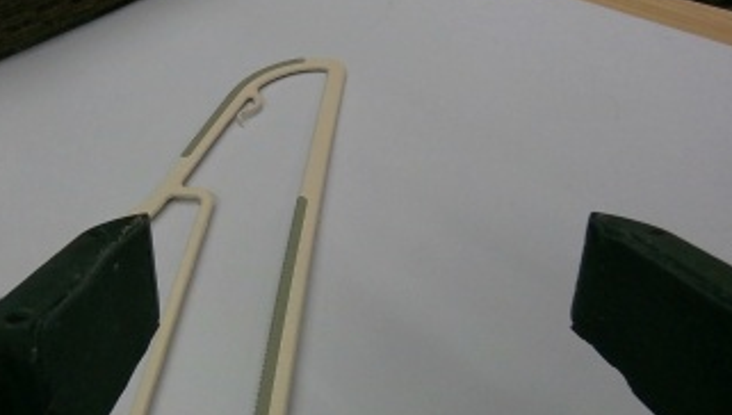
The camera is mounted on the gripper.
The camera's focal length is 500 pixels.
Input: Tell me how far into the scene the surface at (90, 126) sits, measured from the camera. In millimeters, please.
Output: I'd say 305 mm.
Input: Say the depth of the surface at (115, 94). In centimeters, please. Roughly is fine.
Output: Approximately 33 cm.
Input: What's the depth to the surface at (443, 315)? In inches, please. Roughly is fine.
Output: Approximately 9 in.
